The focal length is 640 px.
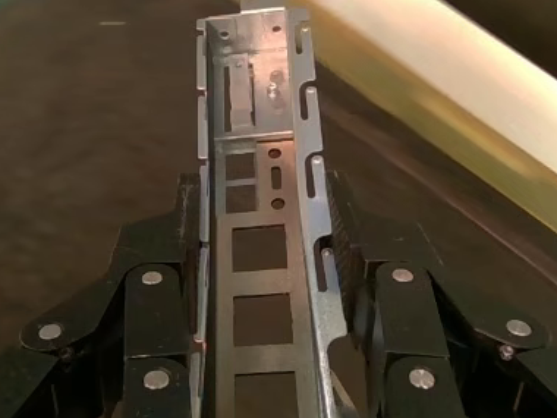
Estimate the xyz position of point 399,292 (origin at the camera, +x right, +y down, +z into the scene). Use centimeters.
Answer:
(2.2, 1.5, 11.8)

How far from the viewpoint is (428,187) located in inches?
14.61

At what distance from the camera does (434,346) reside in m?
0.104

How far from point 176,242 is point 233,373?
3.2 cm

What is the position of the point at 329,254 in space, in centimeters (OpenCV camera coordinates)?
(1.2, 1.1, 15.2)

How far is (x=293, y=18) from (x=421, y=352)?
12.4 cm

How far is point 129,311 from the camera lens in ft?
0.361

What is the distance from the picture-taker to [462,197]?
1.228 feet

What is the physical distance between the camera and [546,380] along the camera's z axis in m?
0.101

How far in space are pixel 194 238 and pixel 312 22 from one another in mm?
303

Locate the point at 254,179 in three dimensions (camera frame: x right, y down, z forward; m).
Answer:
(-0.007, -0.008, 0.172)

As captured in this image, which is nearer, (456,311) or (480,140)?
(456,311)

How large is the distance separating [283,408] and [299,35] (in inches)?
4.31

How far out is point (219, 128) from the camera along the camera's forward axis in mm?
183

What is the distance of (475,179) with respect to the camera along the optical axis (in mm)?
384

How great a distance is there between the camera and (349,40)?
1.347 ft

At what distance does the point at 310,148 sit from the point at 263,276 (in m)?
0.038

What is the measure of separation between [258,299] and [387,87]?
0.900 ft

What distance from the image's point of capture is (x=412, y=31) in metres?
0.498
